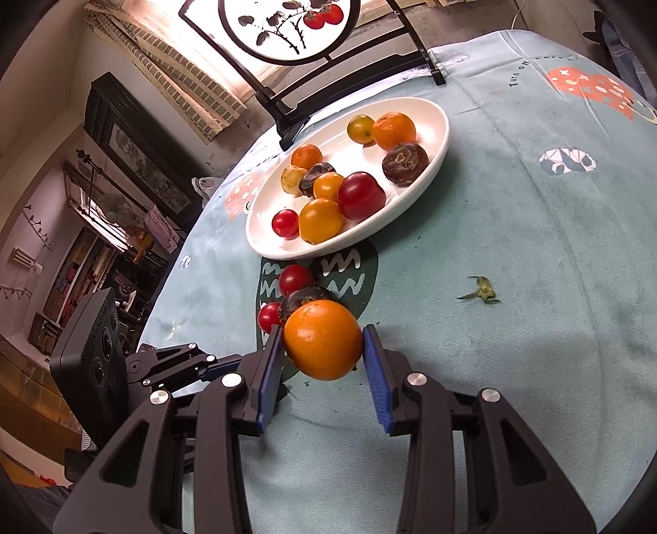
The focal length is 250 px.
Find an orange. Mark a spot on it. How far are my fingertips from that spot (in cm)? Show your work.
Where the fingertips would meet: pixel (327, 337), depth ≈ 12.9 cm
Orange: pixel (322, 338), depth ≈ 10.3 cm
Forward = object depth − fingertip depth = 10.3 − 12.9 = -2.6 cm
Right of the fingertips ≈ -0.2 cm
Down from the fingertips ≈ -0.7 cm
Straight-line distance = √(forward² + right² + down²) = √((-2.6)² + (-0.2)² + (-0.7)²) = 2.7 cm
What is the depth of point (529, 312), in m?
0.10
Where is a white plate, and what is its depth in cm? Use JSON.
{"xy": [345, 154], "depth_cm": 30.6}
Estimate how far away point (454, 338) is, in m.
0.12
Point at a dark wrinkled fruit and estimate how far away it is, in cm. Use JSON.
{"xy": [407, 160], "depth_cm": 18.8}
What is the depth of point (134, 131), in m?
1.09
